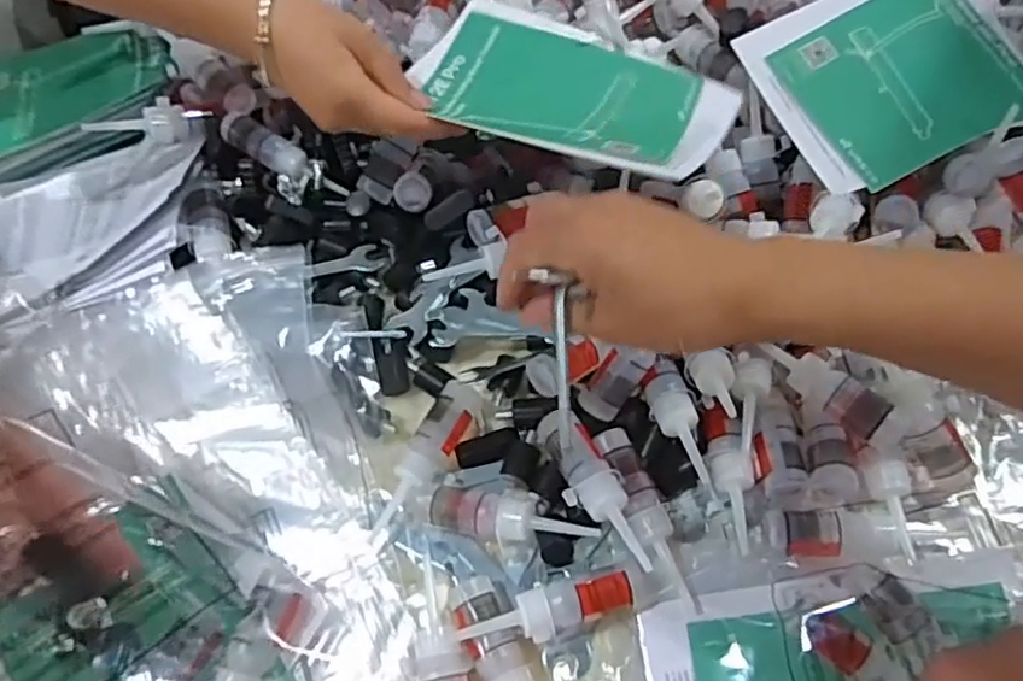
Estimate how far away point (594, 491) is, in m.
0.41
